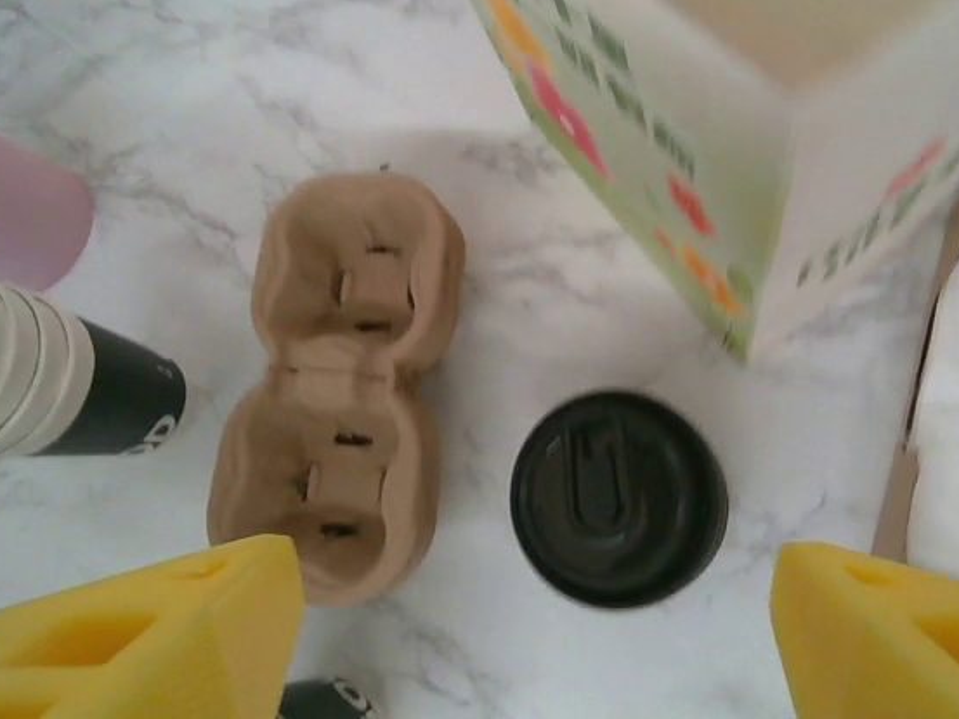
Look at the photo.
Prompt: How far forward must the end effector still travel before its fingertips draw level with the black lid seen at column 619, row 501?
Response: 14.1 centimeters.

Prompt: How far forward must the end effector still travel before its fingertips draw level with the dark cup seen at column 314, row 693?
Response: 14.9 centimeters.

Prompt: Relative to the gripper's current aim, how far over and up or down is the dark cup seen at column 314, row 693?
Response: Left 10.7 centimeters, then down 23.3 centimeters.

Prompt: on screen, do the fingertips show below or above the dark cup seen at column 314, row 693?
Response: Above.

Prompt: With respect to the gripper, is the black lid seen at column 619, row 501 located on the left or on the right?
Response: Right.

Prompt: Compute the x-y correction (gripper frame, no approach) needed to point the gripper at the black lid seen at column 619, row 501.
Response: Right 3.2 centimeters, then down 10.7 centimeters.

